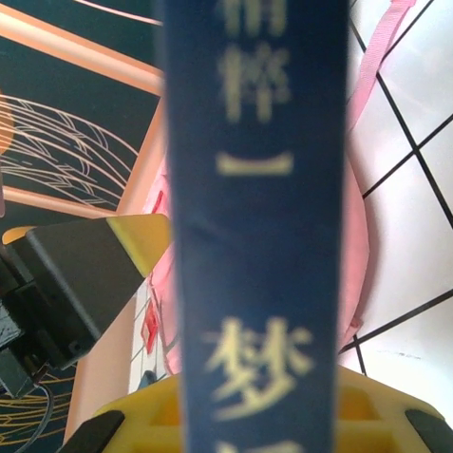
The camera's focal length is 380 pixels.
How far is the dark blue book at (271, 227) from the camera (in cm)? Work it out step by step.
Physical span ≈ 2.0 cm
Endpoints: (174, 227), (340, 227)
Span in the image = 340 - 174 = 166 px
Depth = focal length · physical span / span in the image = 380 · 2.0 / 166 = 4.6 cm
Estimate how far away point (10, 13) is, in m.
0.47
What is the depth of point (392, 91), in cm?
28.9
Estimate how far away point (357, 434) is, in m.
0.06
